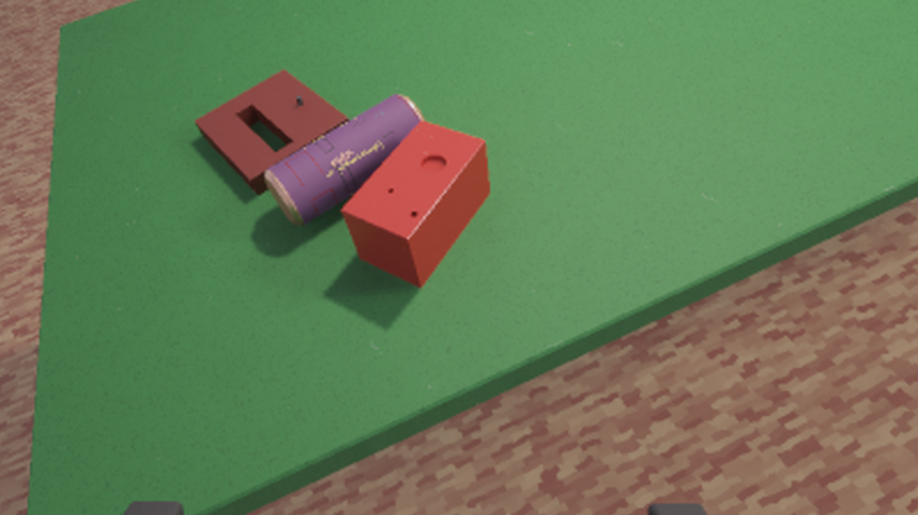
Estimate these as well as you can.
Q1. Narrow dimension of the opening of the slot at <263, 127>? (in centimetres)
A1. ~1.9cm

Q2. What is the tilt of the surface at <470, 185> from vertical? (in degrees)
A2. ~0°

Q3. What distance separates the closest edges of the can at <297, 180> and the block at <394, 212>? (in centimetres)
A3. ~1.2cm

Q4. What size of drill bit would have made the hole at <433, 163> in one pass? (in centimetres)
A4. ~1.9cm

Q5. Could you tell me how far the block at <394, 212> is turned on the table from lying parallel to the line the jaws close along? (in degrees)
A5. ~56°

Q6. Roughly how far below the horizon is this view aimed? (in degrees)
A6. ~54°

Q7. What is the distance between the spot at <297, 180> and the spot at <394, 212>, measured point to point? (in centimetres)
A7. ~9.3cm

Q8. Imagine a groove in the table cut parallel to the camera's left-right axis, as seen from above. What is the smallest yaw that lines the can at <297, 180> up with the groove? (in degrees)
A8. ~39°

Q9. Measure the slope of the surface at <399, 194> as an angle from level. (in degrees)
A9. ~0°

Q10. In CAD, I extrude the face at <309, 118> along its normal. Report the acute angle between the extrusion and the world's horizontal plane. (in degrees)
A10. ~90°

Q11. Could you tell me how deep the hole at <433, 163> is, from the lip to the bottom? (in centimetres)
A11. ~0.5cm

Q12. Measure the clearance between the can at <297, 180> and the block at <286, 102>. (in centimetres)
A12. ~2.2cm

